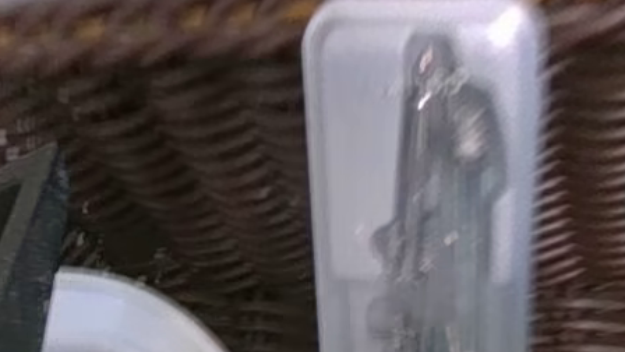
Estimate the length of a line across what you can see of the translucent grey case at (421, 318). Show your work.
True span ≈ 3.4 cm
Edges: (318, 324), (529, 312)
Span in pixels = √((529 - 318)² + (324 - 312)²) = 211 px
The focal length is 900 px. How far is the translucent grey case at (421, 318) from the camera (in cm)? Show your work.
Distance = focal length · true span / span in pixels = 900 · 3.4 / 211 = 14.5 cm
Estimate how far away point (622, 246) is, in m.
0.209
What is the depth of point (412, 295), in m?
0.146
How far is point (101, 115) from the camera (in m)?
0.184
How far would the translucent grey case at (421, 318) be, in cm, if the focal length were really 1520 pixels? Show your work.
Distance = focal length · true span / span in pixels = 1520 · 3.4 / 211 = 24.5 cm
